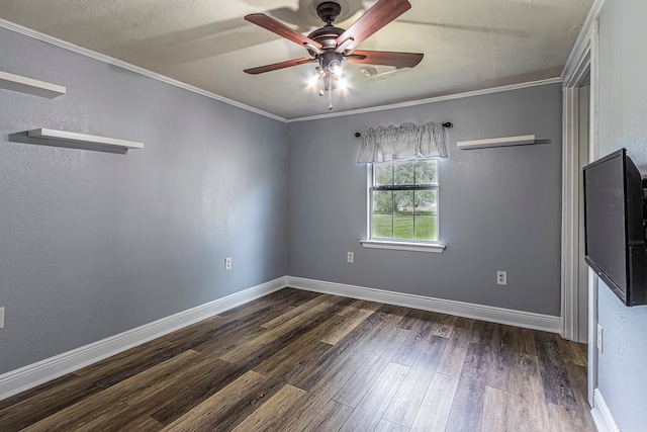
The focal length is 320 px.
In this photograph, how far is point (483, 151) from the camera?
3.25 metres

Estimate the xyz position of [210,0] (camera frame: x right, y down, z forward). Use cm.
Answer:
(-63, -121, 180)

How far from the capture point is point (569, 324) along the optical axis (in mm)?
2791

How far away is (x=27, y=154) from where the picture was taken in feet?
7.03

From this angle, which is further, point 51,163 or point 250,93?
point 250,93

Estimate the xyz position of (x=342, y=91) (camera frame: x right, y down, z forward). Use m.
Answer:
(0.19, -1.25, 3.23)

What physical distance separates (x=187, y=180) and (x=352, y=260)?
83.2 inches

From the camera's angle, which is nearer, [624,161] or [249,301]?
[624,161]

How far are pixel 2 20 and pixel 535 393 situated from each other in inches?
160

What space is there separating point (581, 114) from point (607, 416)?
2298mm

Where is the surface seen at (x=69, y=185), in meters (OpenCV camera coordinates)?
(-1.84, -0.22, 2.33)

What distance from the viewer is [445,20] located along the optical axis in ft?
6.55

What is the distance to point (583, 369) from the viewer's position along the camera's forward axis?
90.8 inches

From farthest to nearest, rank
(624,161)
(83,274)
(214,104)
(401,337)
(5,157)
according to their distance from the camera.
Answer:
(214,104)
(401,337)
(83,274)
(5,157)
(624,161)

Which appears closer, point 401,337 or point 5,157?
point 5,157

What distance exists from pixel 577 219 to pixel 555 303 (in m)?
0.80

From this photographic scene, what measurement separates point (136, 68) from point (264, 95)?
46.1 inches

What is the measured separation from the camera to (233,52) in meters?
2.42

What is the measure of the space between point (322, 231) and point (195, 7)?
286 cm

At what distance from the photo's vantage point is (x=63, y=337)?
230cm

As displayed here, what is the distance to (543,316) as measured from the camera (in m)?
3.01

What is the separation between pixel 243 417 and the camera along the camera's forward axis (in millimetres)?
1839

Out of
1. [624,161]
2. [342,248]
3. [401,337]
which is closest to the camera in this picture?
[624,161]
